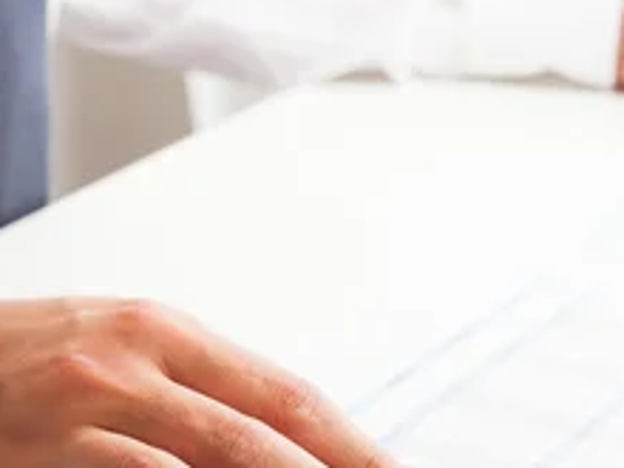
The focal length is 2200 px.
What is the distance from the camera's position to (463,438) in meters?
0.83

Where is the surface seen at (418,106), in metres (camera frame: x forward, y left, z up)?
(1.21, -0.06, 0.07)

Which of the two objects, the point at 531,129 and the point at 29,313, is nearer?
the point at 29,313

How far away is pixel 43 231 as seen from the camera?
104 cm

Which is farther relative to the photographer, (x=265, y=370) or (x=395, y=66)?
(x=395, y=66)

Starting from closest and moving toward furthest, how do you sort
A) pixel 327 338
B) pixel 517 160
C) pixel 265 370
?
pixel 265 370 < pixel 327 338 < pixel 517 160

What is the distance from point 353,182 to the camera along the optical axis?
109cm

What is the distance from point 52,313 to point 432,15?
0.53 metres

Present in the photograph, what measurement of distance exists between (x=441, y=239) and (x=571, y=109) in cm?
22

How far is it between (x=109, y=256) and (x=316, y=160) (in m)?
0.17

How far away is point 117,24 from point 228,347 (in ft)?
1.94

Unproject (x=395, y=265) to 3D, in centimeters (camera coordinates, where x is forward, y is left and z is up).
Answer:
(99, -4, -1)

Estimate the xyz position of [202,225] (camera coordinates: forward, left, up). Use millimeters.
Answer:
(1038, 52, 4)

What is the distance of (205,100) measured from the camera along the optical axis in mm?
1796

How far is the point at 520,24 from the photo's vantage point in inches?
49.0

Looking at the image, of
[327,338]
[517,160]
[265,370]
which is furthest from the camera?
[517,160]

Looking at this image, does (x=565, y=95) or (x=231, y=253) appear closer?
(x=231, y=253)

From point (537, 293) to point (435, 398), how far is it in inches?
4.8

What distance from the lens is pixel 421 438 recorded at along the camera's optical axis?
0.83 meters

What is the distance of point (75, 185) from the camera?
180 cm

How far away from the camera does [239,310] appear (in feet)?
3.08

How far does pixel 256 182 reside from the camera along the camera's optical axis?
1.10m

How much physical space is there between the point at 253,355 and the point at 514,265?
10.0 inches
